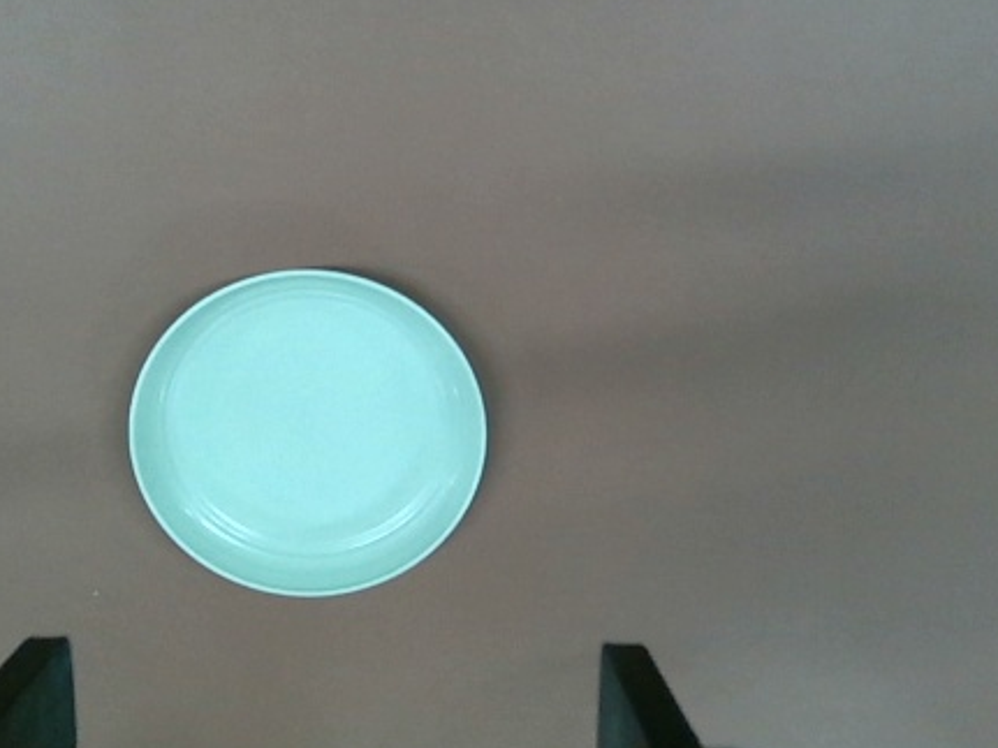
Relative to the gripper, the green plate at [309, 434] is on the left.
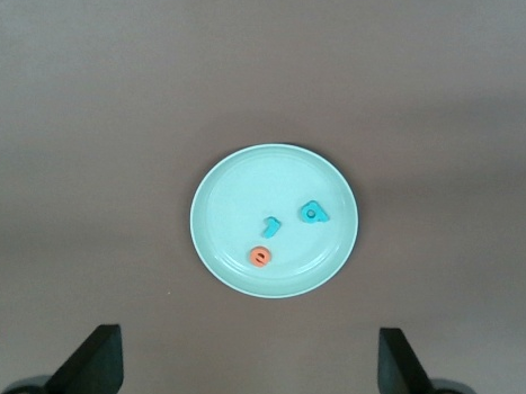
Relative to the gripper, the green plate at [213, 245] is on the left.
